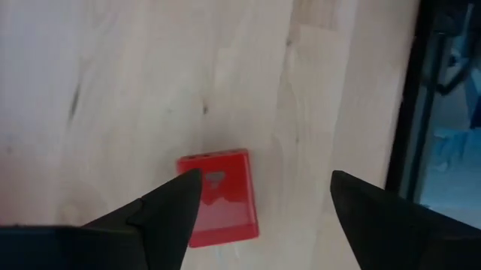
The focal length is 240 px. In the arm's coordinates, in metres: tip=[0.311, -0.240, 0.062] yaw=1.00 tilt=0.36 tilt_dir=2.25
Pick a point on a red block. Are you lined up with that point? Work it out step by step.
Red block: at (219, 196)
Spot straight below the gripper: (252, 168)
Error right in the picture ~ -0.020 m
Error up in the picture ~ -0.017 m
Picture right, in the arm's axes = (cos(yaw), sin(yaw)) = (cos(1.00), sin(1.00)) = (0.540, 0.841)
Picture up, in the arm's axes = (-sin(yaw), cos(yaw)) = (-0.841, 0.540)
Move = error right * picture right + error up * picture up = -0.020 * (0.540, 0.841) + (-0.017) * (-0.841, 0.540) = (0.003, -0.026) m
Goal = tip + move = (0.311, -0.240) + (0.003, -0.026) = (0.314, -0.266) m
Distance to move = sqrt(0.003**2 + (-0.026)**2) = 0.026 m
Lined up (within 0.02 m)? 0.026 >= 0.02, so no
